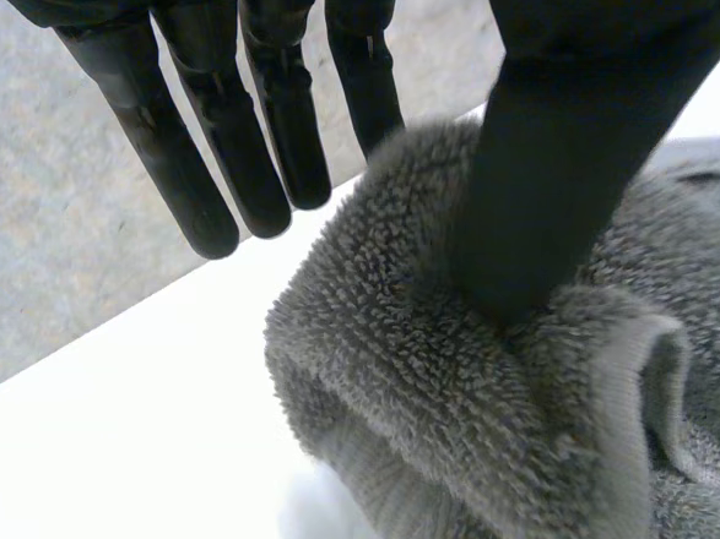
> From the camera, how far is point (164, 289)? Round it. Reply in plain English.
Point (164, 289) appears at a camera distance of 65 cm.
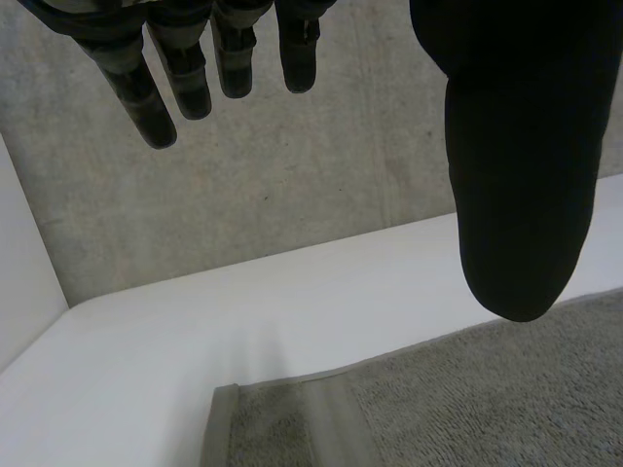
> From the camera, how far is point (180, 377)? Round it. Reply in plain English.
Point (180, 377) appears at a camera distance of 40 cm.
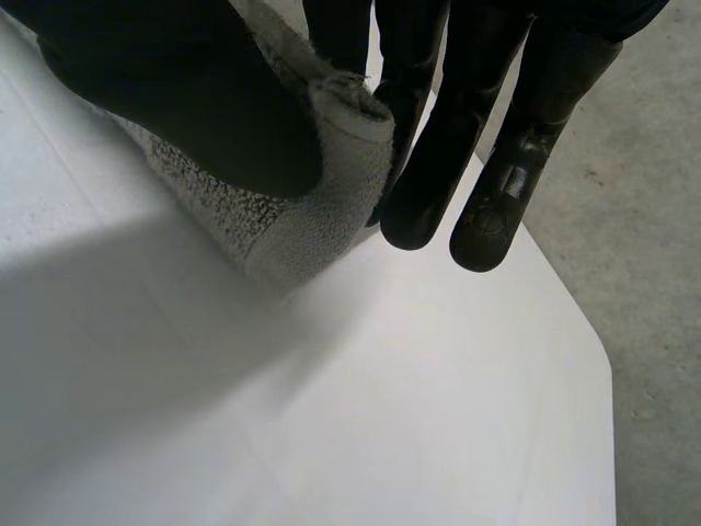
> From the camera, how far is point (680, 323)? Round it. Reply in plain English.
Point (680, 323) appears at a camera distance of 56 cm.
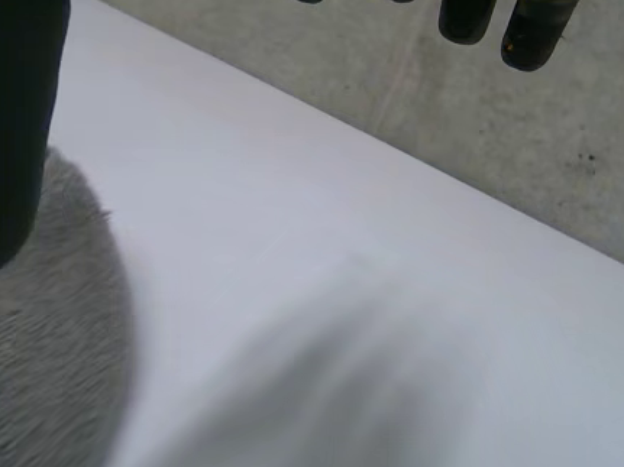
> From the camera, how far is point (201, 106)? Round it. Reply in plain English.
Point (201, 106) appears at a camera distance of 59 cm.
